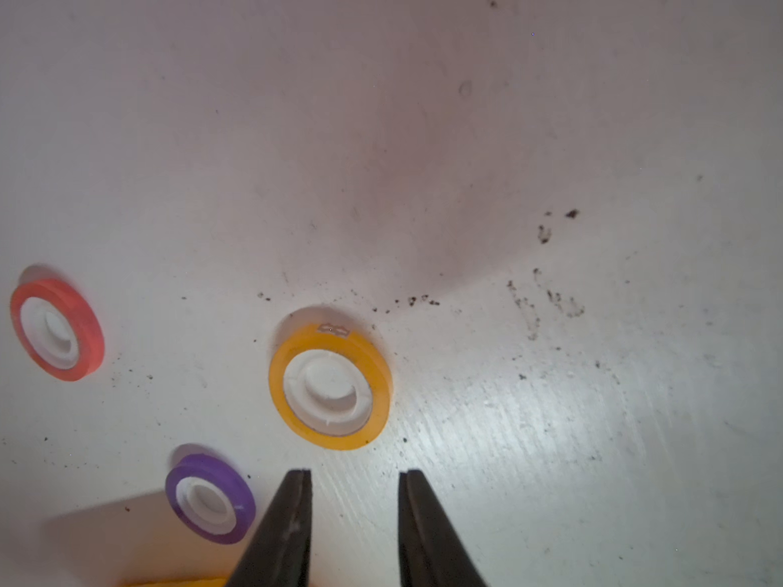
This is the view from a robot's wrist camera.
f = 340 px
Is the purple tape roll at 209,494's center x pixel coordinate less than the red tape roll at 52,317's? Answer: no
Ranking the objects by how close they appear to the image's bottom edge, closest first, does the red tape roll at 52,317 rank above the purple tape roll at 209,494? Answer: no
Which edge of the image, left or right, should be trimmed inward to remove the red tape roll at 52,317 while keeping the purple tape roll at 209,494? Answer: left
